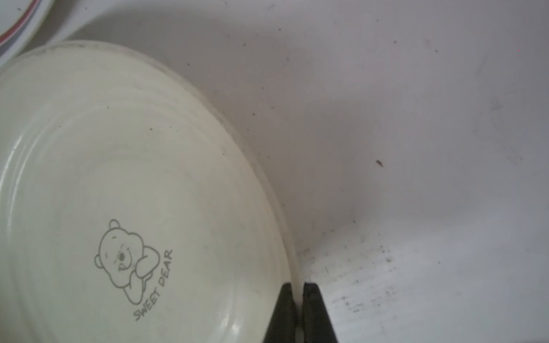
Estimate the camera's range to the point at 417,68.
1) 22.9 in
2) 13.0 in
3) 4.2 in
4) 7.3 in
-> 3
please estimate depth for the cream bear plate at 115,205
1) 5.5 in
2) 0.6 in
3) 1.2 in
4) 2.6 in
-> 1
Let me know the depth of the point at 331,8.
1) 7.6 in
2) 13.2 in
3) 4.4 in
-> 3
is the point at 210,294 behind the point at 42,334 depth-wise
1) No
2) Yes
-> 1
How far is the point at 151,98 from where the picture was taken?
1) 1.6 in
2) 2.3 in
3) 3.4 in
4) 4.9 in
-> 4
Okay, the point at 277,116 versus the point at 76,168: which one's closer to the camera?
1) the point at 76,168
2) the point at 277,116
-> 2
